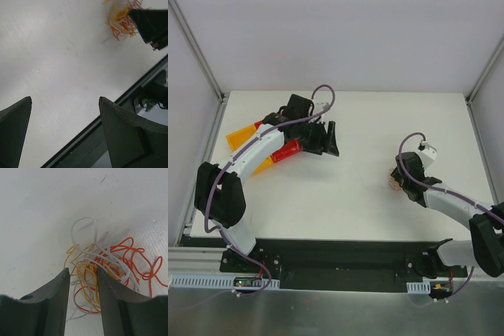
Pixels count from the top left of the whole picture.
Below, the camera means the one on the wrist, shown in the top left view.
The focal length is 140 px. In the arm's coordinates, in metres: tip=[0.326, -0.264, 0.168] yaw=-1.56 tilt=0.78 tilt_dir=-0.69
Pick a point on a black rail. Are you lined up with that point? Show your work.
Black rail: at (93, 137)
Going straight down, the gripper lands at: (23, 71)
Error right in the picture ≈ 0.199 m
Error up in the picture ≈ -0.238 m
Picture right, in the arm's axes = (cos(yaw), sin(yaw)) = (cos(-1.56), sin(-1.56)) = (0.011, -1.000)
Picture up, in the arm's axes = (-sin(yaw), cos(yaw)) = (1.000, 0.011)
Move = error right × picture right + error up × picture up = 0.199 × (0.011, -1.000) + (-0.238) × (1.000, 0.011) = (-0.236, -0.202) m
Goal = tip + move = (0.326, -0.264) + (-0.236, -0.202) = (0.090, -0.466) m
Distance to move = √((-0.236)² + (-0.202)²) = 0.311 m
Lined up (within 0.02 m)? 0.311 ≥ 0.02, so no
